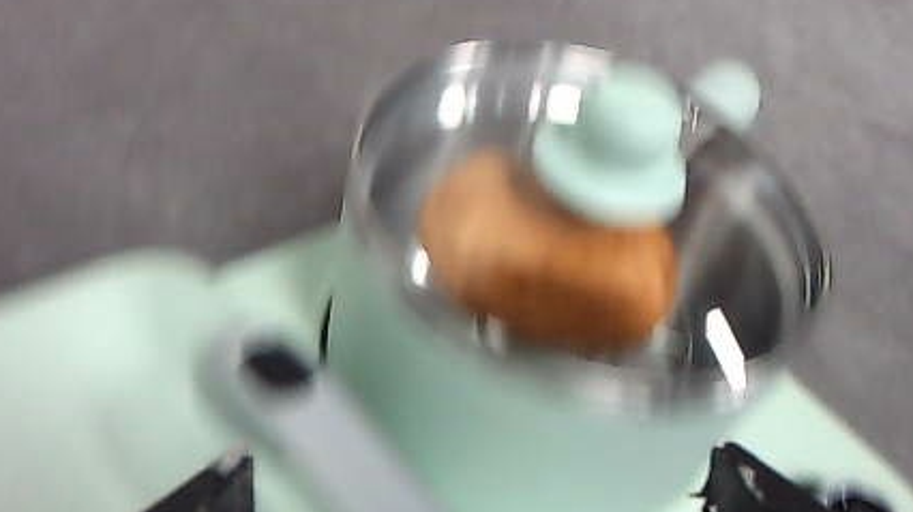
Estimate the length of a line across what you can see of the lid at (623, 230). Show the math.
Actual span: about 15.6 cm
Opposite edges: (345, 200), (824, 253)
Span in pixels = sqrt((824 - 345)^2 + (253 - 200)^2) = 482 px
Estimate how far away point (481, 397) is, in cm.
27.4
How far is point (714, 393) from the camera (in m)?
0.28
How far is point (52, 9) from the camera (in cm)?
54.1
